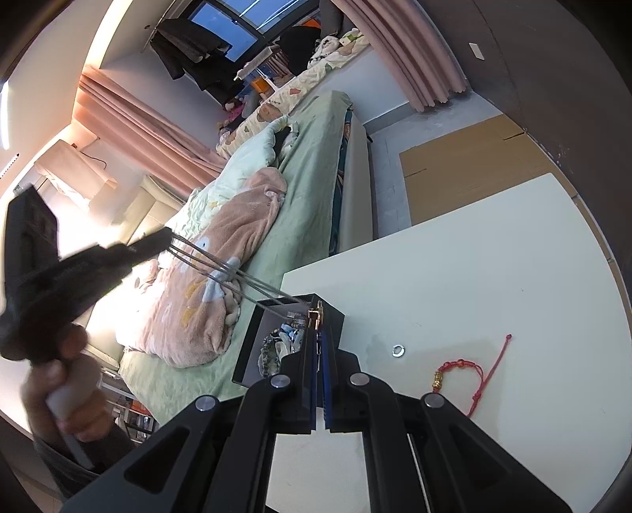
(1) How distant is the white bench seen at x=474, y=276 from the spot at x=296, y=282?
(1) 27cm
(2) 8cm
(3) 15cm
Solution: (1)
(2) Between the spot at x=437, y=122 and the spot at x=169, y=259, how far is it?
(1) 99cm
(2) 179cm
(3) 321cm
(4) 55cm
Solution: (2)
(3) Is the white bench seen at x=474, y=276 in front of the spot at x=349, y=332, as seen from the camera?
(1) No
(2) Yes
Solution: (2)
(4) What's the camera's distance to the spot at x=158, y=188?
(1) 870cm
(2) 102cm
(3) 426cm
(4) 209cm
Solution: (4)
